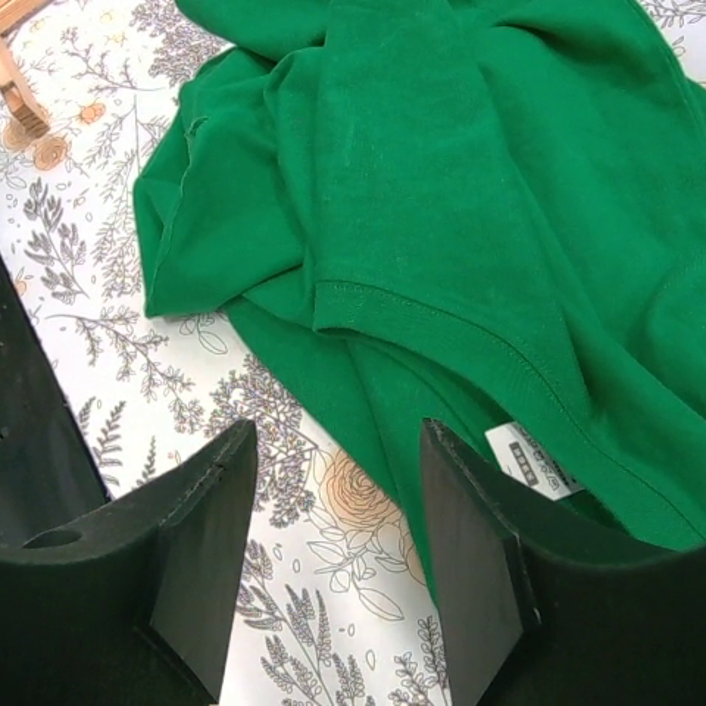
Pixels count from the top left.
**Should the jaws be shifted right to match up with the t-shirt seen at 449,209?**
Yes

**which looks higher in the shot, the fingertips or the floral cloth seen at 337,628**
In the shot, the fingertips appear higher than the floral cloth seen at 337,628.

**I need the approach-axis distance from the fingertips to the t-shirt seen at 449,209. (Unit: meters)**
Roughly 0.11 m ahead of the tips.

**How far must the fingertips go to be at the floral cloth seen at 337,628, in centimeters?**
The fingertips are 12 cm from the floral cloth seen at 337,628.

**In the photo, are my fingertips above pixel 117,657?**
Yes.

